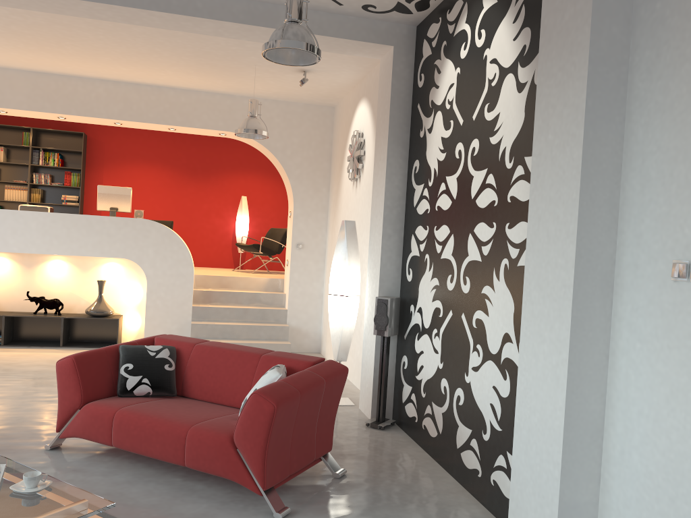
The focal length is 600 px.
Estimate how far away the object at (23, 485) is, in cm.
280.7
